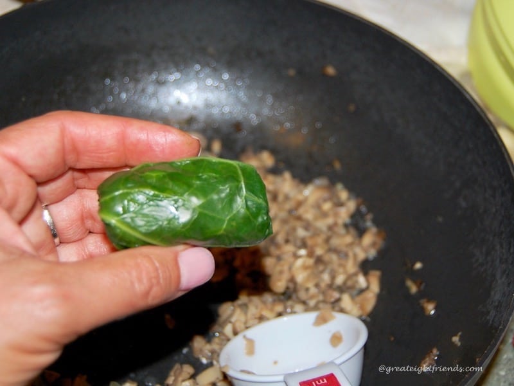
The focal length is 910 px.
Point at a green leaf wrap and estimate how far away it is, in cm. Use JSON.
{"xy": [186, 204], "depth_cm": 33.9}
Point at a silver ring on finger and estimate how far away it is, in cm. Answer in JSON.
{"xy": [51, 225], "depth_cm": 39.4}
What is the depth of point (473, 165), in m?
0.416
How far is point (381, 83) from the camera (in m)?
0.459
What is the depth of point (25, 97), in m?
0.456
